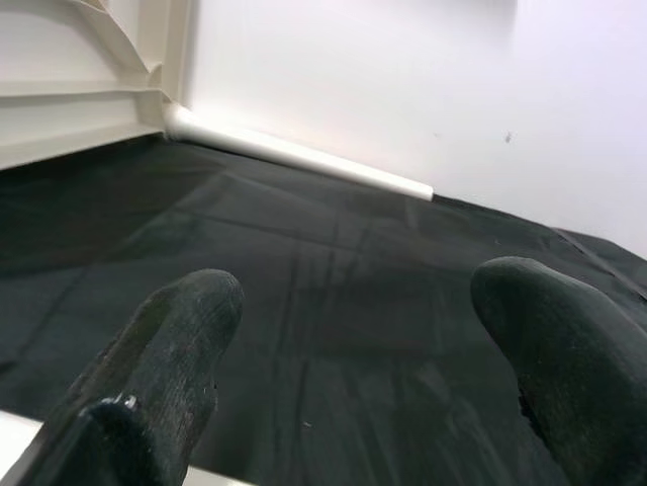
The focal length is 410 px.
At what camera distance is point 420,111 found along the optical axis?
1.979 ft

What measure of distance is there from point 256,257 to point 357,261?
0.09 metres

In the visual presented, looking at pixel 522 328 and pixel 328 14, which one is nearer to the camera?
pixel 522 328

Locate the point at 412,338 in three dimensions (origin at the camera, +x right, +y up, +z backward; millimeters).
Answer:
(55, -65, -251)

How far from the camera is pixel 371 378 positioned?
0.682ft

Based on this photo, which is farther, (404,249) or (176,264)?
(404,249)

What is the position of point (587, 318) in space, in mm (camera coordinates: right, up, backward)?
(44, -14, -67)

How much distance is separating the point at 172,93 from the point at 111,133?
14.8cm

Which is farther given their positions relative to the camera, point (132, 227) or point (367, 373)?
point (132, 227)

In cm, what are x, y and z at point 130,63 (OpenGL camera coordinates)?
(-20.4, 17.9, -43.1)

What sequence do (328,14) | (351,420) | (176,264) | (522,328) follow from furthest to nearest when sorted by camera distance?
(328,14), (176,264), (351,420), (522,328)

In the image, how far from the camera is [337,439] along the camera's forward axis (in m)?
0.17

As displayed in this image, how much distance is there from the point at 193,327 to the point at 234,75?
1.906ft

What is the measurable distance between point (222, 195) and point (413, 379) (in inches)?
10.87

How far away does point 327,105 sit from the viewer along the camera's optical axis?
601 millimetres

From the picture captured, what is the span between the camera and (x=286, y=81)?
23.28 inches

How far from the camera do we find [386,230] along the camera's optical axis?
454mm

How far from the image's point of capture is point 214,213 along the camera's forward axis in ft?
1.21

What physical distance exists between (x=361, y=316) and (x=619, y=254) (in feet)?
1.72

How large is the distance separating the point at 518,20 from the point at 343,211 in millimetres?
371

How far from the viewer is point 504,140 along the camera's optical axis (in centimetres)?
61.1

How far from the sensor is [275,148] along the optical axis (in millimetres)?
551

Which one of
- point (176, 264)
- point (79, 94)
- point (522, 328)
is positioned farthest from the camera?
point (79, 94)
